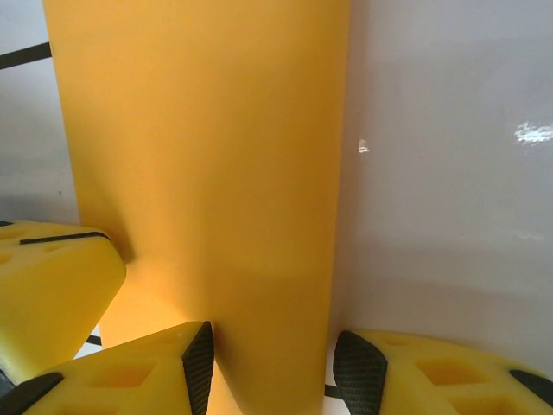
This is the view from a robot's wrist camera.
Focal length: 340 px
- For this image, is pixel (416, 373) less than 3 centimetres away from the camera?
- No.
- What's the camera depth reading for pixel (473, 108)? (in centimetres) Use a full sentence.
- The estimated depth of pixel (473, 108) from the camera is 5.8 centimetres.
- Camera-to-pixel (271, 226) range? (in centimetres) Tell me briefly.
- The camera's distance to pixel (271, 226) comes out to 7.7 centimetres.
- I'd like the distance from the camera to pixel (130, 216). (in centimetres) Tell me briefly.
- Pixel (130, 216) is at a depth of 9.5 centimetres.
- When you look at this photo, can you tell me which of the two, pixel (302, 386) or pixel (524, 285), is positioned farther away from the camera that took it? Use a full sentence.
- Between pixel (302, 386) and pixel (524, 285), the object deeper in the scene is pixel (302, 386).
